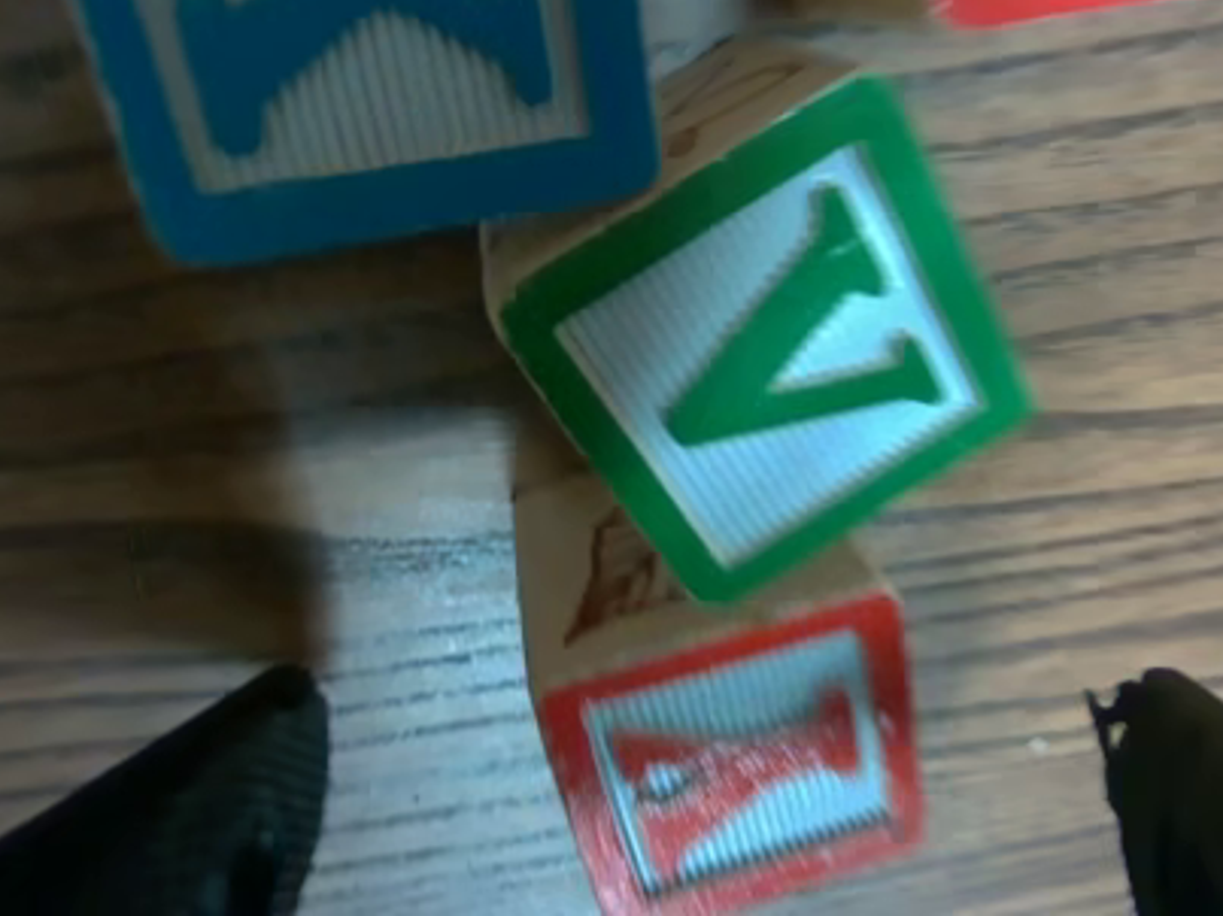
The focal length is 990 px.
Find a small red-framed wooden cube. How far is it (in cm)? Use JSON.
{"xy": [720, 708], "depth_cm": 7.8}
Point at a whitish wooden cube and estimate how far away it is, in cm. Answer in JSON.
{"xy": [748, 323], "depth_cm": 6.5}
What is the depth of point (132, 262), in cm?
8.4
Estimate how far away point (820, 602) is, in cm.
7.6
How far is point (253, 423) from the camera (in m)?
0.092
